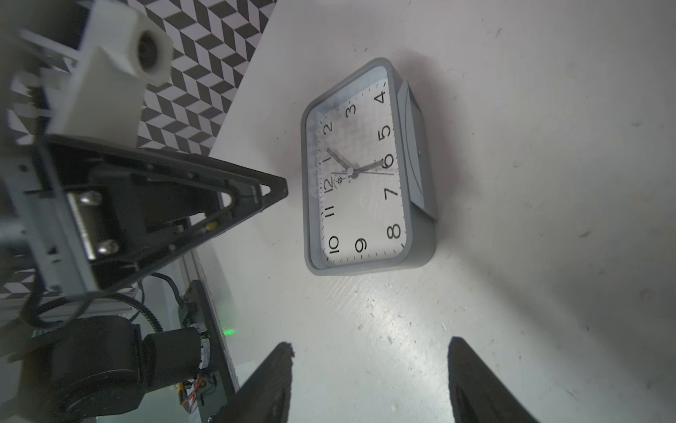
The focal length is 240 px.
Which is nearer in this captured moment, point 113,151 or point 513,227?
point 113,151

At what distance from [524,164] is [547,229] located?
0.132 ft

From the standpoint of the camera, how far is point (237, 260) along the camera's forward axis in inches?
12.40

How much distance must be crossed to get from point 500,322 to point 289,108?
30.3 centimetres

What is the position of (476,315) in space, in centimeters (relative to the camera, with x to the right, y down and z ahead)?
(8.4, 6.0, 15.3)

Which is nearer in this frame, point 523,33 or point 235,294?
point 523,33

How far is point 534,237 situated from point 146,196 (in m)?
0.22

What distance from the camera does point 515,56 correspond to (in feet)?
0.54

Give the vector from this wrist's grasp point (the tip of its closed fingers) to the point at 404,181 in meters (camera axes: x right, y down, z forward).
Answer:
(0.037, -0.071, 0.058)

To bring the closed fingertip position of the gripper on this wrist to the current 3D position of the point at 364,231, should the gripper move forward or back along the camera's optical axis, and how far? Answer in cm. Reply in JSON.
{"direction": "forward", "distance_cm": 8.1}

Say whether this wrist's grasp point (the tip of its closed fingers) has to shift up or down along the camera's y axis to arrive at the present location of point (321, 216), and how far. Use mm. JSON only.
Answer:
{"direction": "up", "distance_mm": 50}

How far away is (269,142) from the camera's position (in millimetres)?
321

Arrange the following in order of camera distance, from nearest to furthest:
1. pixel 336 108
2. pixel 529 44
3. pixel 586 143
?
pixel 586 143 < pixel 529 44 < pixel 336 108

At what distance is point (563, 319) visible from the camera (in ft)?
0.43

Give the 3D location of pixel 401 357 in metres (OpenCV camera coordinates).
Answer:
(0.041, 0.098, 0.176)

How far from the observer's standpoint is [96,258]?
113 millimetres

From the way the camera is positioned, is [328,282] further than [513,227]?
Yes

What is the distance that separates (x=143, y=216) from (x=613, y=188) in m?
0.25

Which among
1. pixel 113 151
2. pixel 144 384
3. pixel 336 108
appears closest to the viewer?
pixel 113 151

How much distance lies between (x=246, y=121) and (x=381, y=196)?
296mm

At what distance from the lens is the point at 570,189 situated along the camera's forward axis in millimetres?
137

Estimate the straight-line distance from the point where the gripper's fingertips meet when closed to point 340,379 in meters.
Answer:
0.13

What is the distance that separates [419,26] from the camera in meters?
0.21

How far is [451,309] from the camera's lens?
16.2 cm

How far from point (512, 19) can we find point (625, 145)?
110 mm

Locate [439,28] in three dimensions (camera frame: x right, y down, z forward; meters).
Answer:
(0.079, -0.150, 0.202)

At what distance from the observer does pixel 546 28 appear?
6.19 inches
